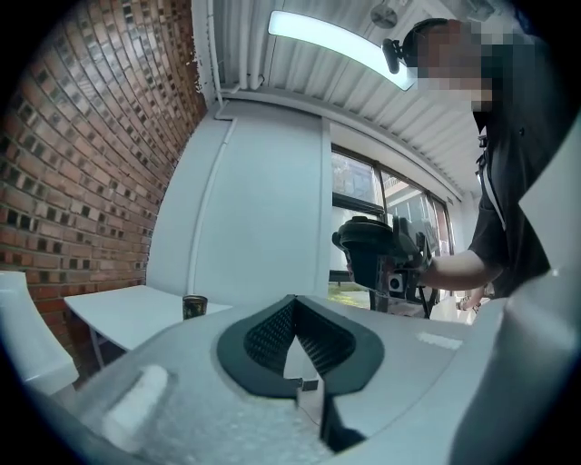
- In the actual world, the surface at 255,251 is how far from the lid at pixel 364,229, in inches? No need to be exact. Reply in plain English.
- The real-world distance between the surface at 255,251 and the lid at pixel 364,229 is approximately 33 in.
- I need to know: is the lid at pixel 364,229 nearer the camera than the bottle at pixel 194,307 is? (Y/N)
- Y
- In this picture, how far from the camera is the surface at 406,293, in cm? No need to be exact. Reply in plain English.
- The surface at 406,293 sits 17 cm from the camera.
